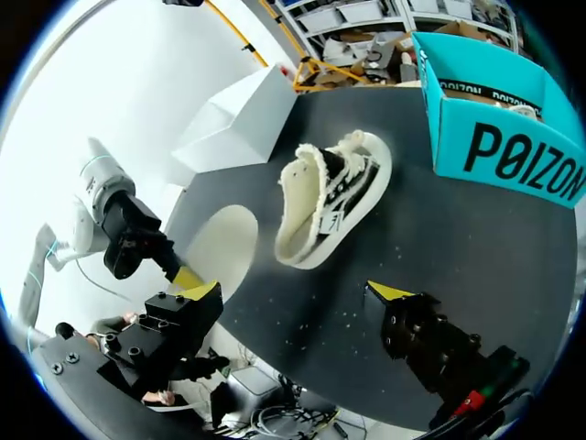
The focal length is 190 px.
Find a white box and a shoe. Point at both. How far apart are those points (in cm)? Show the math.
White box: at (234, 130), depth ≈ 37.8 cm
Shoe: at (332, 185), depth ≈ 23.1 cm
Gap in the image plane ≈ 23.2 cm
Depth gap = 37.8 − 23.1 = 14.7 cm
Total distance = √(gap in the image plane² + depth gap²) = √(23.2² + 14.7²) = 27.5 cm
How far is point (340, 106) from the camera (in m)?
0.433
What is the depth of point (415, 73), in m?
1.010
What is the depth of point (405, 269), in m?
0.233
